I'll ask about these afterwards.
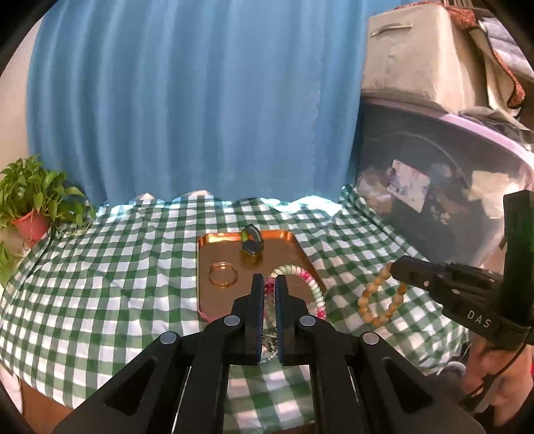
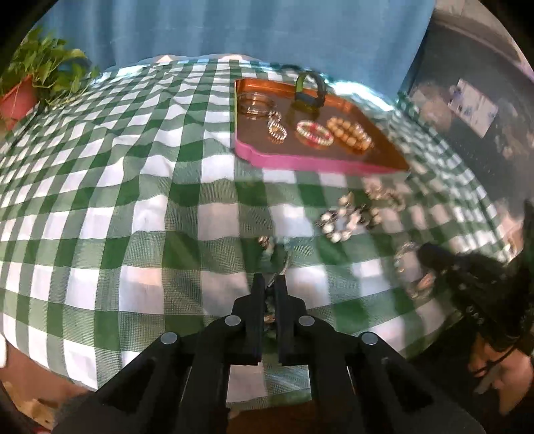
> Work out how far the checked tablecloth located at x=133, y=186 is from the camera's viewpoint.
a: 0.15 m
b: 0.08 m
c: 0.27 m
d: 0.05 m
a: 0.15 m
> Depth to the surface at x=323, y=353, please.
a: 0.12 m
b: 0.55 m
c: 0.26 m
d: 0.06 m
d: 0.06 m
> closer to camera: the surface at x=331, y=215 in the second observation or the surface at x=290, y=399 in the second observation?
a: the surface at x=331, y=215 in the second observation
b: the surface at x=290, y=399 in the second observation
b: the surface at x=290, y=399 in the second observation
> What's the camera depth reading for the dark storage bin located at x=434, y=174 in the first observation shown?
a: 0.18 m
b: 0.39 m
b: 0.39 m
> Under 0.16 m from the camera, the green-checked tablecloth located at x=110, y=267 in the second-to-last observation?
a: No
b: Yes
a: No
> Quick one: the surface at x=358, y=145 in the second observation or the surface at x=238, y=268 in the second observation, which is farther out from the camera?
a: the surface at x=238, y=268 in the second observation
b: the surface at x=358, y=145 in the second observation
b: the surface at x=358, y=145 in the second observation
